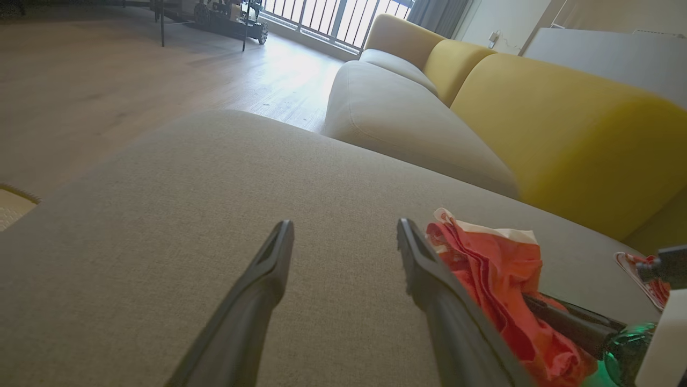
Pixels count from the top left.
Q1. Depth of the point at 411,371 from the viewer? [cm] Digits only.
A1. 19.2

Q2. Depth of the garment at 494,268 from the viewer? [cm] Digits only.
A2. 21.1

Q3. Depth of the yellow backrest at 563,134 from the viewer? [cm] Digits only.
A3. 74.0

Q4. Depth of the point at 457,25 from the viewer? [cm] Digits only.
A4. 312.3

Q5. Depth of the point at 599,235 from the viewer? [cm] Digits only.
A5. 55.1

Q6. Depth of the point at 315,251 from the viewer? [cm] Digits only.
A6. 24.1

